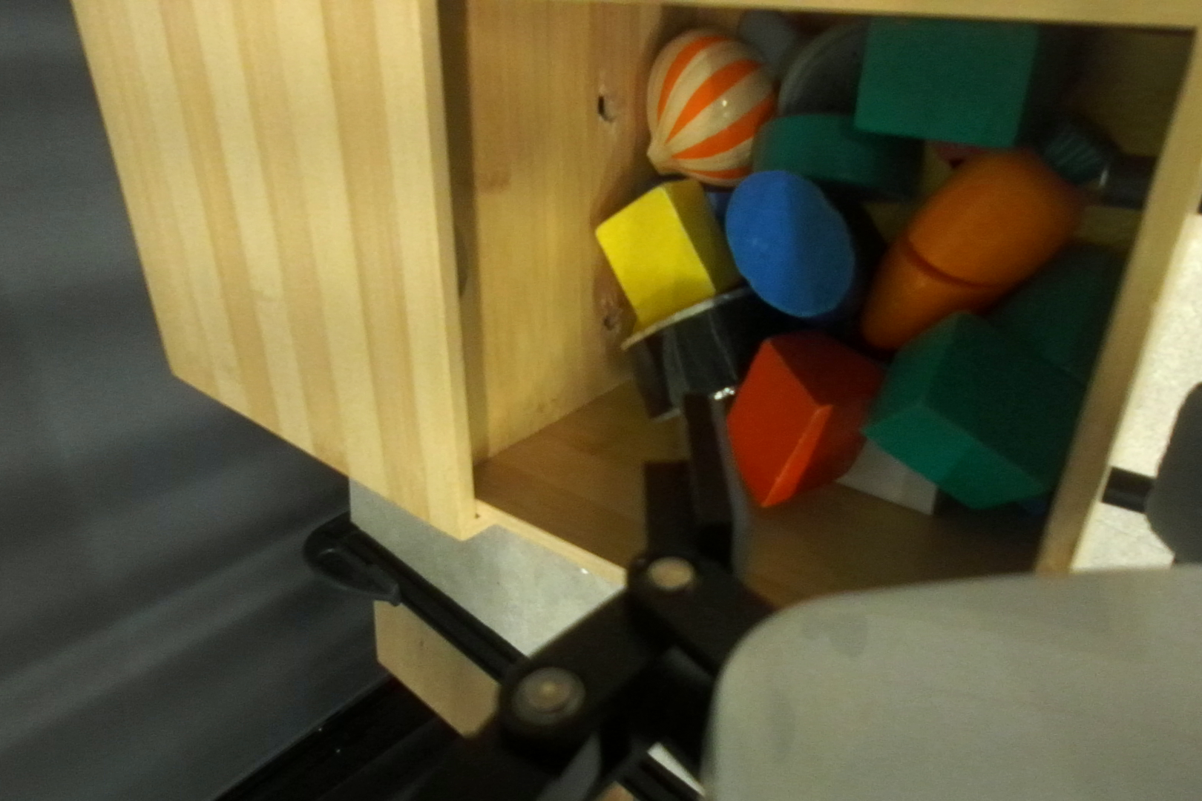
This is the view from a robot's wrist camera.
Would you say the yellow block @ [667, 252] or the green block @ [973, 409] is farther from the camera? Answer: The yellow block.
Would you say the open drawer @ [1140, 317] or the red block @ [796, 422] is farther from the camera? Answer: The red block.
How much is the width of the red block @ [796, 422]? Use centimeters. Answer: Approx. 4.1 cm.
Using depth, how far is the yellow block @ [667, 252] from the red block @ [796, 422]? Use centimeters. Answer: Approx. 7.6 cm.
